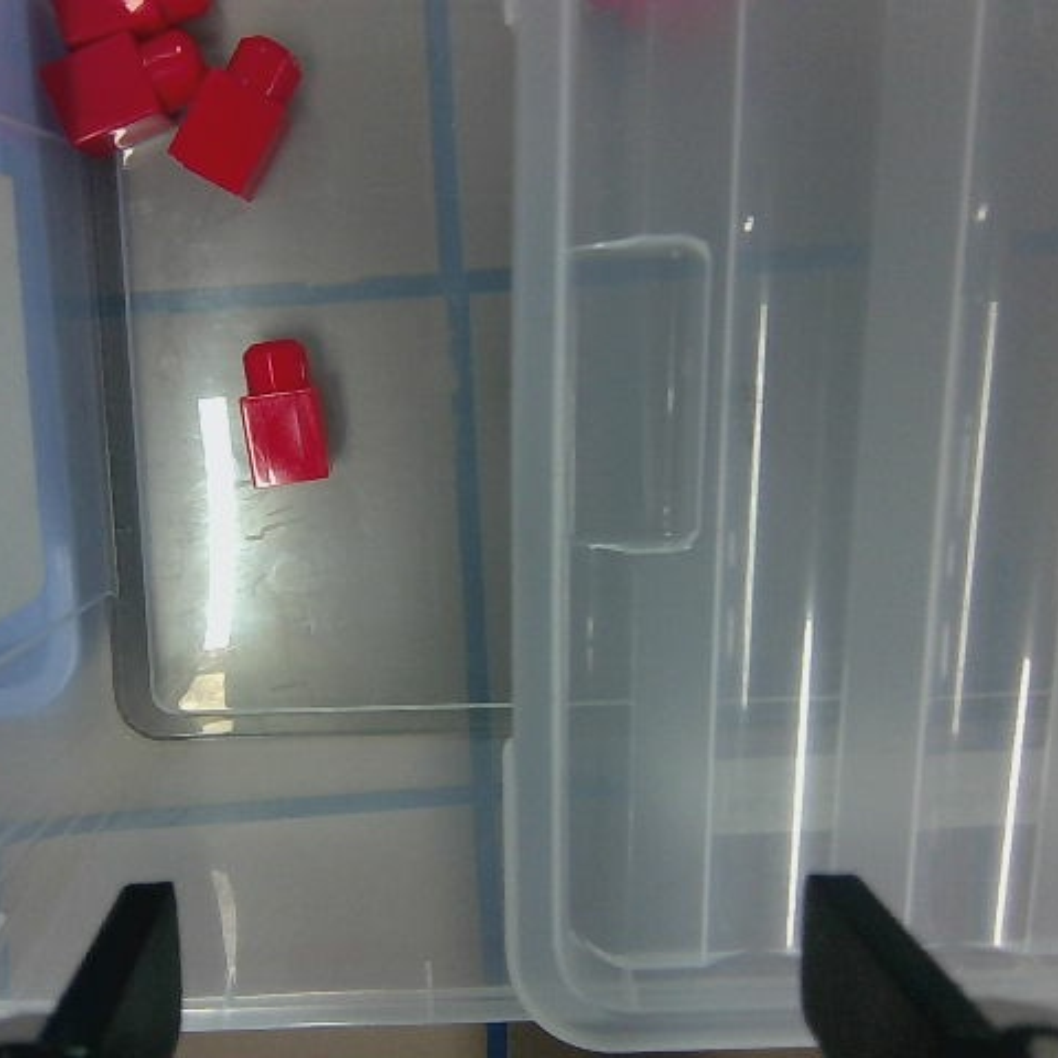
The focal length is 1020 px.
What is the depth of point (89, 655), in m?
0.44
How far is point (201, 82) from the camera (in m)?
0.39
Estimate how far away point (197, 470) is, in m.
0.45
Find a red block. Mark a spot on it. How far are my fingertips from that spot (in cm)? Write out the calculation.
Where the fingertips would meet: at (484, 899), depth ≈ 16.0 cm
Red block: at (283, 419), depth ≈ 41.0 cm
Forward = object depth - fingertip depth = 41.0 - 16.0 = 25.0 cm
Right of the fingertips ≈ -6.1 cm
Down from the fingertips ≈ -10.3 cm
Straight-line distance = √(forward² + right² + down²) = √(25.0² + (-6.1)² + (-10.3)²) = 27.7 cm
